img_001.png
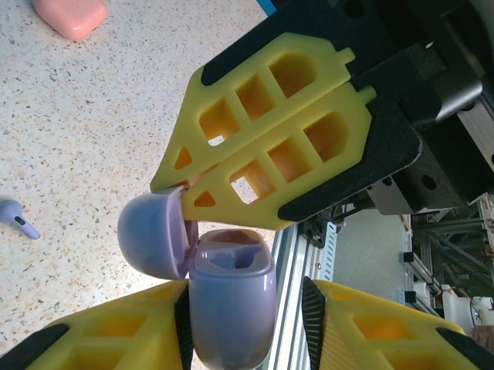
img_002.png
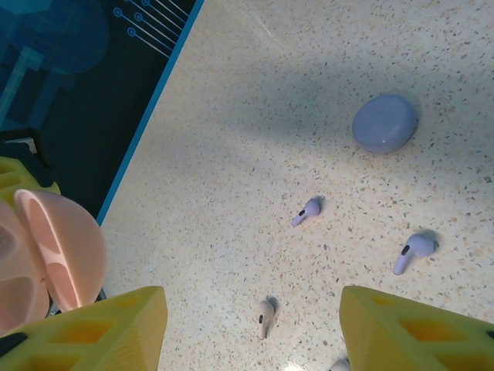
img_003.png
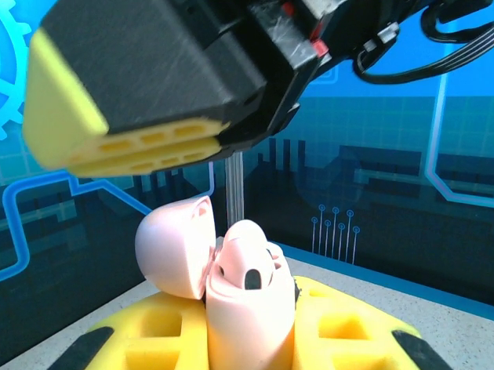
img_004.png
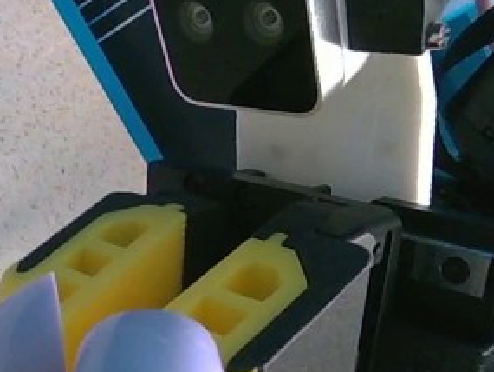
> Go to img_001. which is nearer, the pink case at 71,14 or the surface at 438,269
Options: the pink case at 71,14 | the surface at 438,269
the pink case at 71,14
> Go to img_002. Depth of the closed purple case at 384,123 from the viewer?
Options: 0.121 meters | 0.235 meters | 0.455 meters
0.235 meters
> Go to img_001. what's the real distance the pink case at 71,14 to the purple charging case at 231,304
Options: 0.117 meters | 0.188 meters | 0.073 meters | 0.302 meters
0.302 meters
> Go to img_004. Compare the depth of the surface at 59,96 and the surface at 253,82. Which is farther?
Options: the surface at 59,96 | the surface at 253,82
the surface at 59,96
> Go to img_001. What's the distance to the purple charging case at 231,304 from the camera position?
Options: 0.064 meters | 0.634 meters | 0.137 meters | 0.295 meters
0.064 meters
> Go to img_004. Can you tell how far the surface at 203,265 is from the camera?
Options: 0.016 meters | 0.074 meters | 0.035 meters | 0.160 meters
0.160 meters
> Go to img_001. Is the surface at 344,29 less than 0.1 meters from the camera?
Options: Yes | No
Yes
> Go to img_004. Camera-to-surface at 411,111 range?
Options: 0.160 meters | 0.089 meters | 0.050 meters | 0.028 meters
0.160 meters
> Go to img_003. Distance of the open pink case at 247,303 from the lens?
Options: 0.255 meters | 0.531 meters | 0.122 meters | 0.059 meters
0.059 meters
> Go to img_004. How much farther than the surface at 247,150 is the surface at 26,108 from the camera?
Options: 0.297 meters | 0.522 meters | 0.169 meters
0.297 meters
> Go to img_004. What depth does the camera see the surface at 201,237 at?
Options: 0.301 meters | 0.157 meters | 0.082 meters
0.157 meters
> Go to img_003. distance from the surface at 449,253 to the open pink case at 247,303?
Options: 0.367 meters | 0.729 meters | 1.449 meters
0.729 meters
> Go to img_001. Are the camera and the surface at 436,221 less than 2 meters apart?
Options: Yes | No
No
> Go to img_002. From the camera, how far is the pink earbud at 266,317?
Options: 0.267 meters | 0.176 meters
0.267 meters
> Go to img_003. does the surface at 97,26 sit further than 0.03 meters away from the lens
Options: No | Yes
Yes
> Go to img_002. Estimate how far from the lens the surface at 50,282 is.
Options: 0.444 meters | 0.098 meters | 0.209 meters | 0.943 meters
0.098 meters
